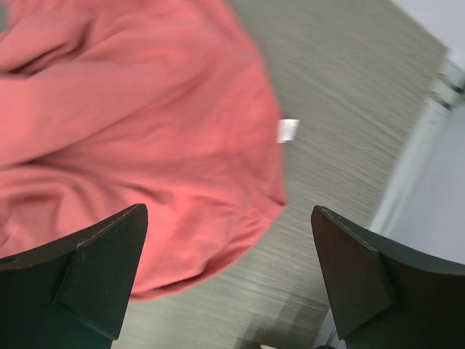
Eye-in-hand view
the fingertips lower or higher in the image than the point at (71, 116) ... lower
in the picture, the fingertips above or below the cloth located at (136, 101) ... below
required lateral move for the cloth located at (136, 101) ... left
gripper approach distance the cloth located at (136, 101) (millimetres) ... 150
